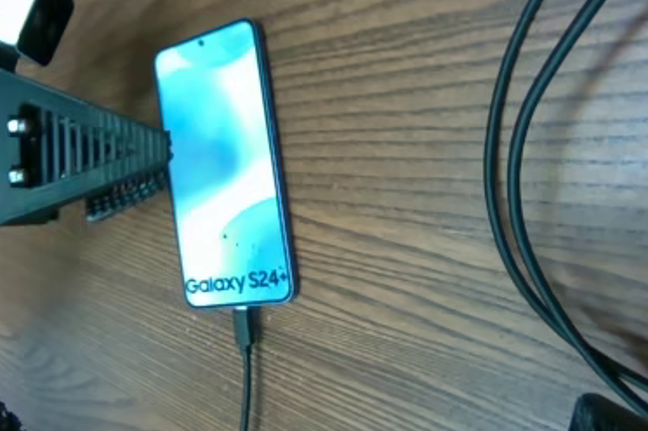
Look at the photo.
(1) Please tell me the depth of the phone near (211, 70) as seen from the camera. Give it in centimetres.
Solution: approximately 32.8 cm
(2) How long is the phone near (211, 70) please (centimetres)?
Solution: approximately 15.9 cm
